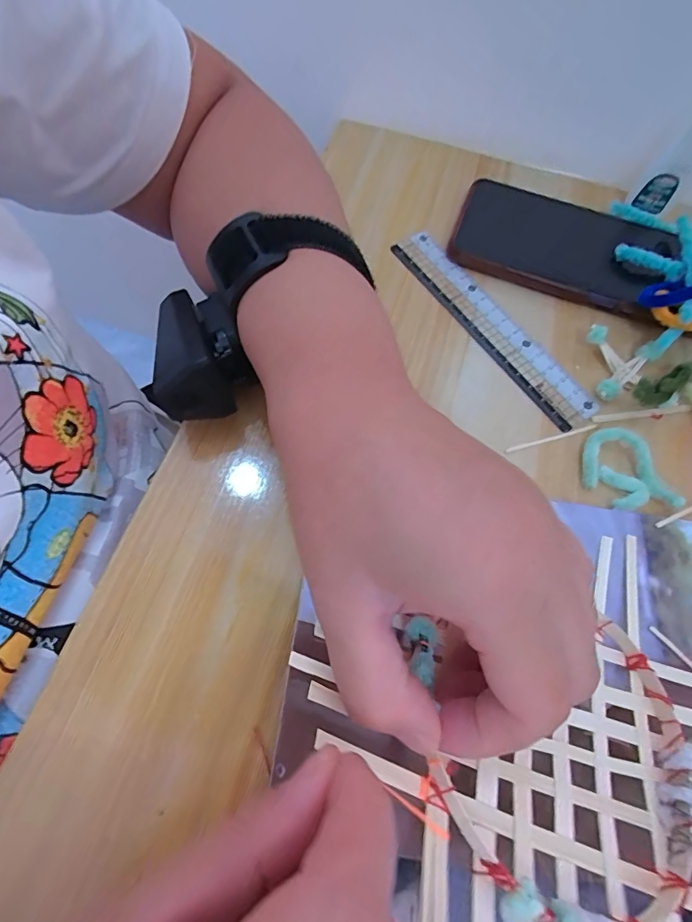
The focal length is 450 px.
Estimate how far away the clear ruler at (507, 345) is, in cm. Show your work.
Edges: (407, 238), (586, 423)
Real span ≈ 15.3 cm
Span in the image = √((586 - 407)² + (423 - 238)²) = 257 px
Distance from the camera = focal length × real span / span in the image = 450 × 15.3 / 257 = 26.8 cm
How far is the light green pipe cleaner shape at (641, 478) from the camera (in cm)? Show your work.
Edges: (585, 441), (684, 503)
Real span ≈ 5.9 cm
Span in the image = √((684 - 585)² + (503 - 441)²) = 117 px
Distance from the camera = focal length × real span / span in the image = 450 × 5.9 / 117 = 22.7 cm
